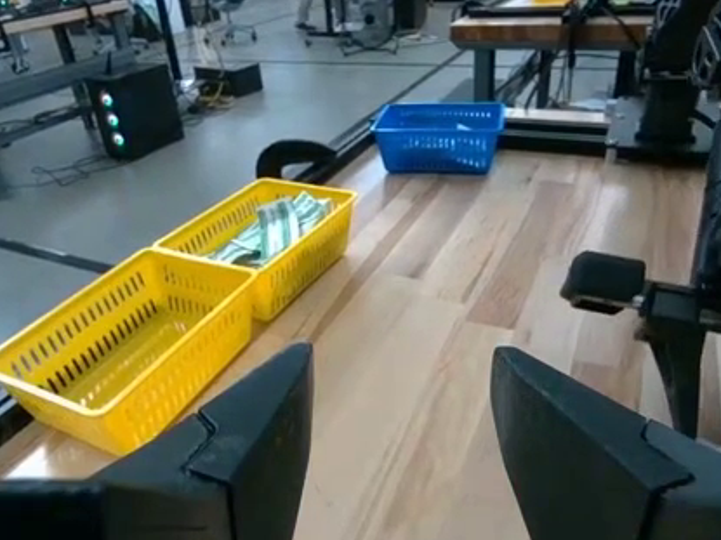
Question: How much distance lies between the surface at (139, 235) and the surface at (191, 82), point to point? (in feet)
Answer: Approx. 7.4 ft

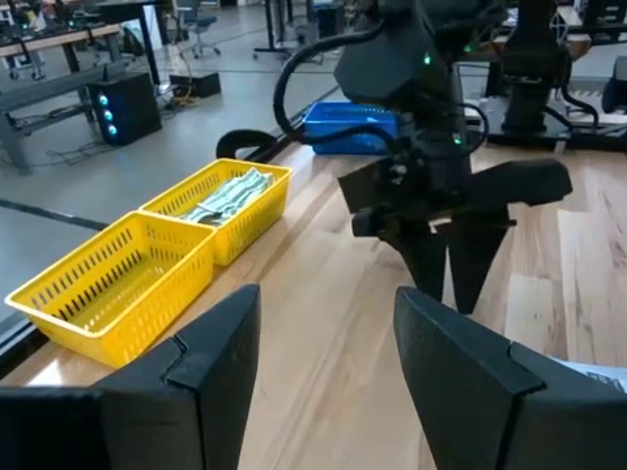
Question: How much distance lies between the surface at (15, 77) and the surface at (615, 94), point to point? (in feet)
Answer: Approx. 12.9 ft

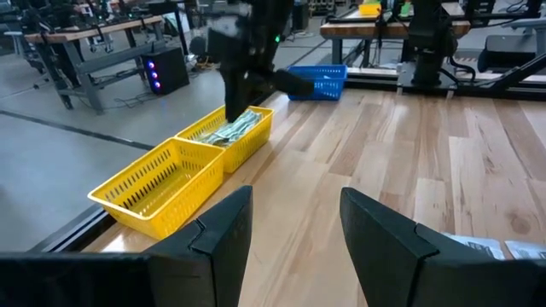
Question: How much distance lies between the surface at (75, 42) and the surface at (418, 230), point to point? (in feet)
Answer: Approx. 11.9 ft

